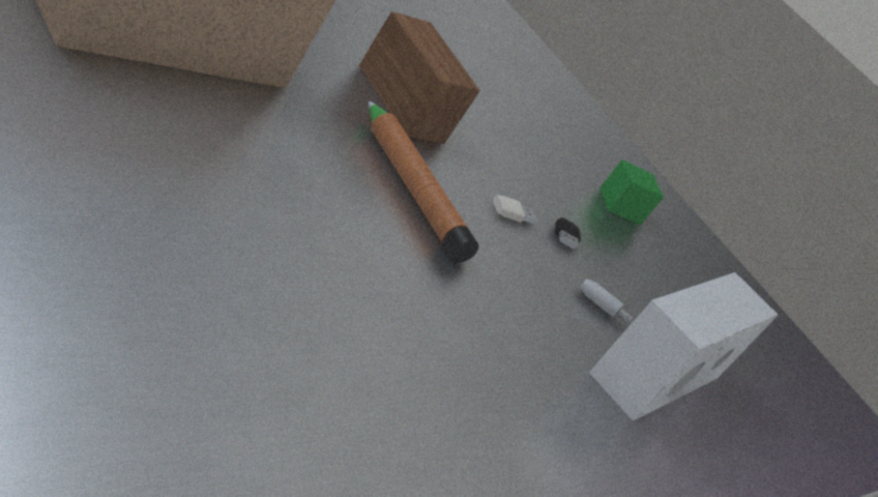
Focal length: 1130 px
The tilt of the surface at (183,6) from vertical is 0 degrees.
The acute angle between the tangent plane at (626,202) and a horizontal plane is 90 degrees.
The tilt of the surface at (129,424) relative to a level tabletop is 0 degrees.
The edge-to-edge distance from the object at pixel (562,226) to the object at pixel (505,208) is 18 millimeters.
